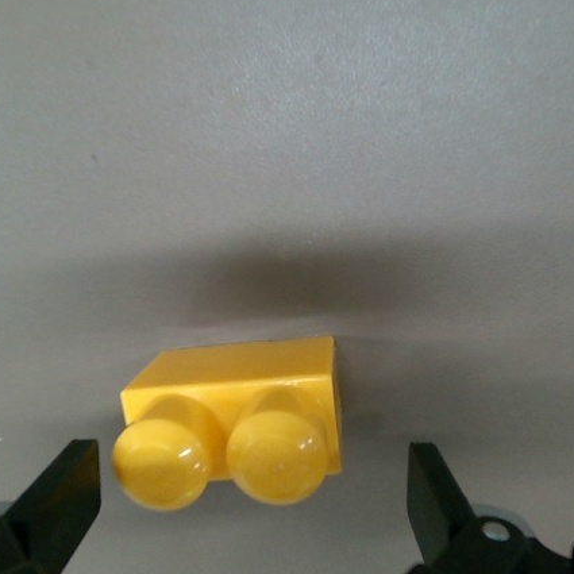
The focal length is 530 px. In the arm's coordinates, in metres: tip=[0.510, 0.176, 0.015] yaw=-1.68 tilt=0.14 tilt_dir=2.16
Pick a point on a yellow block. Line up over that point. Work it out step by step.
Yellow block: pixel (238, 419)
Going straight down, the gripper lands at: (266, 420)
Gap right in the picture ≈ -0.001 m
Gap up in the picture ≈ 0.024 m
Picture right, in the arm's axes = (cos(yaw), sin(yaw)) = (cos(-1.68), sin(-1.68)) = (-0.109, -0.994)
Picture up, in the arm's axes = (-sin(yaw), cos(yaw)) = (0.994, -0.109)
Move = gap right * picture right + gap up * picture up = -0.001 * (-0.109, -0.994) + 0.024 * (0.994, -0.109) = (0.024, -0.002) m
Target = tip + move = (0.510, 0.176) + (0.024, -0.002) = (0.534, 0.174) m
Length of the move = sqrt(0.024^2 + (-0.002)^2) = 0.024 m
Lined up before moving (within 0.02 m)? 0.024 >= 0.02, so no
